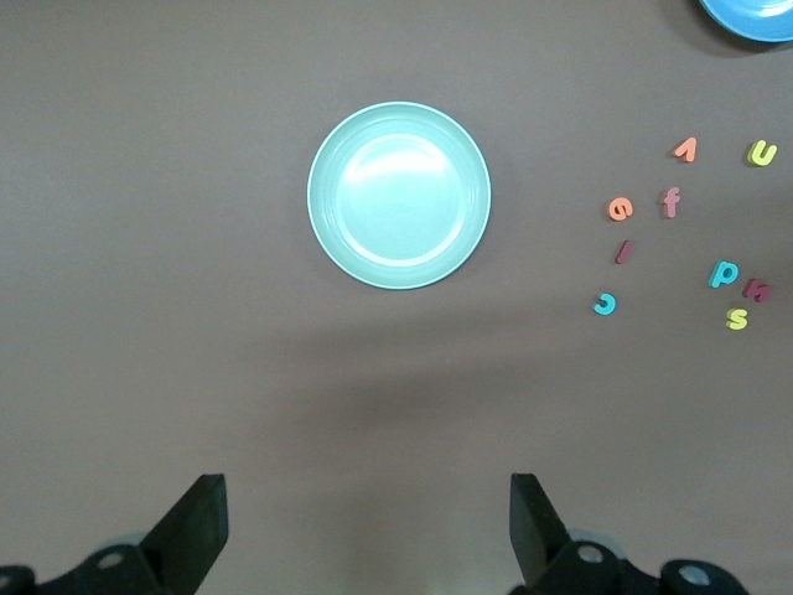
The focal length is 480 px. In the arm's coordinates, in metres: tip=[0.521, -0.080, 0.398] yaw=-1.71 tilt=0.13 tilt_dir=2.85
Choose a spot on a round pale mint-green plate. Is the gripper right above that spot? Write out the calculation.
Round pale mint-green plate: at (398, 179)
Spot straight below the gripper: (397, 286)
Offset right in the image: about 0.003 m
Offset up in the image: about 0.117 m
Image right, in the arm's axes = (cos(yaw), sin(yaw)) = (cos(-1.71), sin(-1.71)) = (-0.139, -0.990)
Image up, in the arm's axes = (-sin(yaw), cos(yaw)) = (0.990, -0.139)
Move = offset right * image right + offset up * image up = 0.003 * (-0.139, -0.990) + 0.117 * (0.990, -0.139) = (0.115, -0.019) m
Target = tip + move = (0.521, -0.080) + (0.115, -0.019) = (0.636, -0.099) m
Length of the move = sqrt(0.115^2 + (-0.019)^2) = 0.117 m
Lined up (within 0.02 m)? 0.117 >= 0.02, so no
